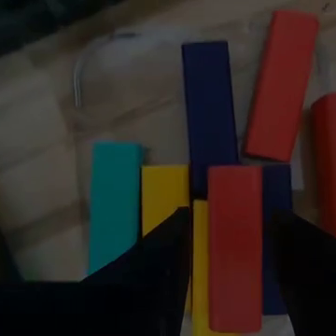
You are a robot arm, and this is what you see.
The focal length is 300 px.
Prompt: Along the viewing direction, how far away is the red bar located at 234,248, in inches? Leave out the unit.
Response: 5.3

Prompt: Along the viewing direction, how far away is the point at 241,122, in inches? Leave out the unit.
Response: 6.6

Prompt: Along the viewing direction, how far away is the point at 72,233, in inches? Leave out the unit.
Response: 7.1

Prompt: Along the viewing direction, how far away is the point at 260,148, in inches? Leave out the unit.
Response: 5.8

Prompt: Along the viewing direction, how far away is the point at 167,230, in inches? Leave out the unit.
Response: 3.4

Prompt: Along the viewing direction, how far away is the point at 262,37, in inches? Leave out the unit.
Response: 6.5

